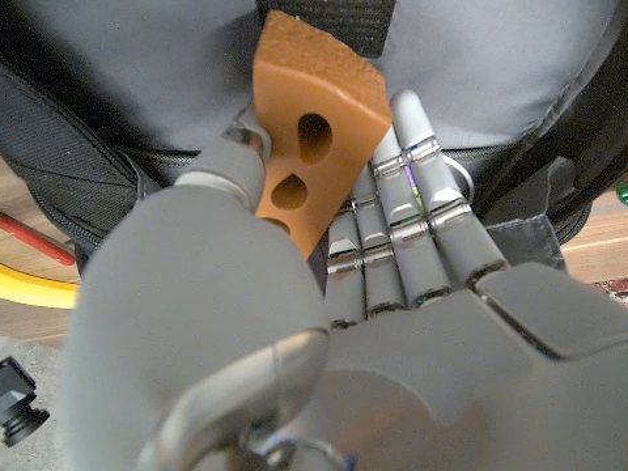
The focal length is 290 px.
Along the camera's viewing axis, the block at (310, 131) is 111 millimetres out.
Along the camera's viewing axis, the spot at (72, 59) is 147 millimetres out.
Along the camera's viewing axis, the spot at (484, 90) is 160 millimetres out.
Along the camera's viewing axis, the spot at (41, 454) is 641 millimetres out.
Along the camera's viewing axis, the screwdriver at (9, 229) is 359 millimetres out.
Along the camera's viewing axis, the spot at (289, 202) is 129 millimetres out.
